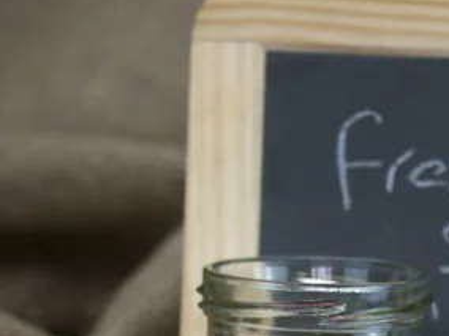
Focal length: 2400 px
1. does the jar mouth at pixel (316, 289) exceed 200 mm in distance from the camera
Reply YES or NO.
YES
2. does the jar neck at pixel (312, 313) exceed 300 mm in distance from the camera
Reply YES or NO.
YES
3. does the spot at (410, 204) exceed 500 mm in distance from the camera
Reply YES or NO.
YES
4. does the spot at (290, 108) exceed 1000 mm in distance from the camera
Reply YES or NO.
NO
